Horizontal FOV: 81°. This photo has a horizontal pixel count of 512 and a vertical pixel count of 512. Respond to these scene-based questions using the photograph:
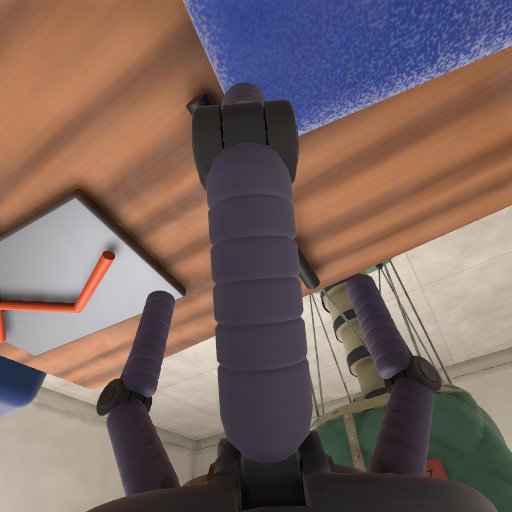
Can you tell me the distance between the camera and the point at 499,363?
2.11m

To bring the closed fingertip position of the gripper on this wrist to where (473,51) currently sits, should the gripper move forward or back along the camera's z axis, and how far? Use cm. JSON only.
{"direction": "forward", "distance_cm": 3.8}

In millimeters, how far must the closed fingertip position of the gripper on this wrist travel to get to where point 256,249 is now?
92

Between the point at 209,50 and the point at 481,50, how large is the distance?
157 mm

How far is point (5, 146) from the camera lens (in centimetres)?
23.8

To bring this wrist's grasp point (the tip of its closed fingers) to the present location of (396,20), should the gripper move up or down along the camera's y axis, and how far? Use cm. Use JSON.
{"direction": "up", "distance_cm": 11.9}

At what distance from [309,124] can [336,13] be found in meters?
0.06

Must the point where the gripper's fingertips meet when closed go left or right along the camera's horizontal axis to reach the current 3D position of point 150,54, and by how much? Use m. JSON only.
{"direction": "left", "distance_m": 0.072}

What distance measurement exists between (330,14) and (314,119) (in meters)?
0.05

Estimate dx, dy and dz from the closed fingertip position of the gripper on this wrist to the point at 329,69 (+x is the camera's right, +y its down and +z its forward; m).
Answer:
(0.042, -0.102, 0.038)

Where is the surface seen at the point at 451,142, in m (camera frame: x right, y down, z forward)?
(0.167, -0.097, 0.255)

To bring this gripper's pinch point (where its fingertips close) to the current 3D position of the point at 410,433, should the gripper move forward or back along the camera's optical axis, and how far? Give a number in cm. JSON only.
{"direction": "back", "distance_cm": 4.3}

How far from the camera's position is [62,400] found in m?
2.24

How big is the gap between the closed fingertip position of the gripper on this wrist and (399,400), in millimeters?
79

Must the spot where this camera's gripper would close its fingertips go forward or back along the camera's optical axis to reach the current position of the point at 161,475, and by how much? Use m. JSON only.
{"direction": "back", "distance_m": 0.049}

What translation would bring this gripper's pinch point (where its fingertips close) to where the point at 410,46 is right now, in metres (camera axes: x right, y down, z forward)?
(0.085, -0.111, 0.032)

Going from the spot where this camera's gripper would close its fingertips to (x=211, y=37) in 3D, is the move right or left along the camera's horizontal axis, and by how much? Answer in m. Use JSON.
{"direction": "left", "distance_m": 0.024}

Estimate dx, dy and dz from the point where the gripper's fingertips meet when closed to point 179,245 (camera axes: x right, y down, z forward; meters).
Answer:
(-0.081, -0.007, 0.184)

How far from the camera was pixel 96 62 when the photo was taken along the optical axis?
8.02 inches

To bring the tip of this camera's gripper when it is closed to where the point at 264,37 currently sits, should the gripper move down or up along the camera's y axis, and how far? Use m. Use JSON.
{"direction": "up", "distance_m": 0.112}
